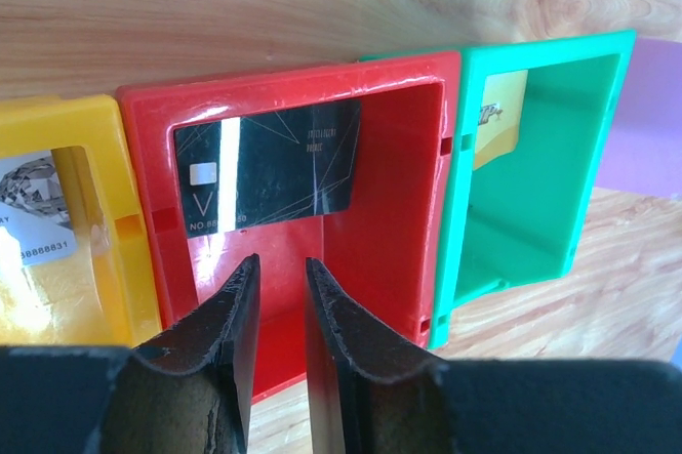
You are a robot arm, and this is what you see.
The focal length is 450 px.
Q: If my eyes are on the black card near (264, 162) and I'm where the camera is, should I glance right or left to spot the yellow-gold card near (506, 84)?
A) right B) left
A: A
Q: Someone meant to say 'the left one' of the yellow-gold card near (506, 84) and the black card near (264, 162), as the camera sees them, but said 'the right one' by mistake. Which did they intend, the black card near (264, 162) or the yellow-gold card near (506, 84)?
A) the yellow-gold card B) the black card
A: B
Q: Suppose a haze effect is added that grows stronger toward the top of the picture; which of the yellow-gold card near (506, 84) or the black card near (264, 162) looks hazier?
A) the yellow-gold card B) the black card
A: A
